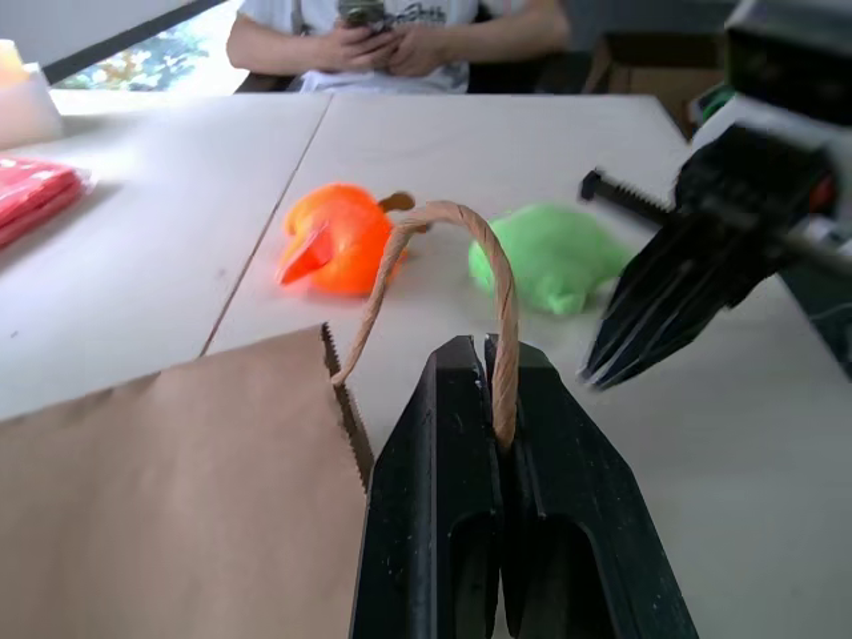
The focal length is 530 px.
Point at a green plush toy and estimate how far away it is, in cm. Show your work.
Location: (561, 253)
Edge pixels: (514, 213), (592, 293)
Size in the image = √((592 - 514)² + (293 - 213)²) = 112 px
Physical size ≈ 7.2 cm
Depth = focal length × physical size / size in the image = 530 × 7.2 / 112 = 34.1 cm
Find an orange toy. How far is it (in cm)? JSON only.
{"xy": [338, 226], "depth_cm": 35.9}
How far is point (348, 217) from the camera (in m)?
0.361
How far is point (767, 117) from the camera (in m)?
0.174
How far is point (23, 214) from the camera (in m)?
0.428
